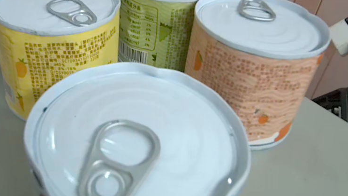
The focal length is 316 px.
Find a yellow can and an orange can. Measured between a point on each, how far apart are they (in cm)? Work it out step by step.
Yellow can: pixel (53, 46), depth ~ 16.4 cm
Orange can: pixel (254, 61), depth ~ 16.0 cm
Offset in the image plane ~ 10.3 cm
Depth offset = 16.4 - 16.0 = 0.4 cm
Total distance = sqrt(offset in the image plane**2 + depth offset**2) = sqrt(10.3**2 + 0.4**2) = 10.3 cm
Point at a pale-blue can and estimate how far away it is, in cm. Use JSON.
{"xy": [135, 168], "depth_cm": 8.5}
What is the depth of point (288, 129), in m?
0.197
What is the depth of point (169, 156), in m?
0.090
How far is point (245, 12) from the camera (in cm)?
19.5
